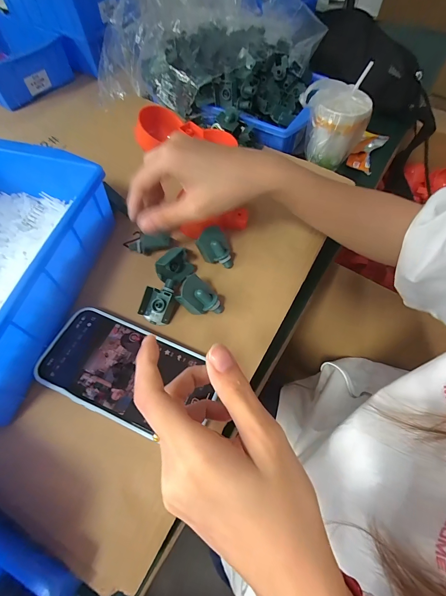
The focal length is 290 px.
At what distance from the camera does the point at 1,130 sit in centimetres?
53.3

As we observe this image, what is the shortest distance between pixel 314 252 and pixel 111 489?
29.0cm

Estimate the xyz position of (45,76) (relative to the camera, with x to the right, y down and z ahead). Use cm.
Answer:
(-35.4, -44.3, 57.3)

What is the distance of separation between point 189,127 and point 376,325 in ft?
1.291

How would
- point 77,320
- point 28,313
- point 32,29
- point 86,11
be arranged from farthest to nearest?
point 32,29, point 86,11, point 77,320, point 28,313

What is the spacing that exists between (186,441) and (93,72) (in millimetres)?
772

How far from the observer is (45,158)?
0.277 metres

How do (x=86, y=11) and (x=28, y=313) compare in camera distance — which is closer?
(x=28, y=313)

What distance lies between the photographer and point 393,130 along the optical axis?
1.811 ft

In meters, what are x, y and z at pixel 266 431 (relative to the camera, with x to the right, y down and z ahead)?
(0.022, 0.067, 0.144)

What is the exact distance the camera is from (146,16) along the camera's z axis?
0.523m

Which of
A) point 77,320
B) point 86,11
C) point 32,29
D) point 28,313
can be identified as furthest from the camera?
point 32,29

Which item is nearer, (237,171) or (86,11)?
(237,171)

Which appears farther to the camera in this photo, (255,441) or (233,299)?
(233,299)

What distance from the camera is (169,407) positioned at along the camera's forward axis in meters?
0.141

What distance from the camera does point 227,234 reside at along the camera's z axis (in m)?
0.334

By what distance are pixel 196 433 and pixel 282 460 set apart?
4.5 centimetres

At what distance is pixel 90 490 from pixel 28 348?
0.118 metres

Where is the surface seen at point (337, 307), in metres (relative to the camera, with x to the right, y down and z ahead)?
(0.186, 0.015, 0.468)

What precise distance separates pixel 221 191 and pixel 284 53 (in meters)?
0.346

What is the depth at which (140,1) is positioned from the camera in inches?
20.10

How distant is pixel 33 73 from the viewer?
1.832 ft

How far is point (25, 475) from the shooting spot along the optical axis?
218 mm
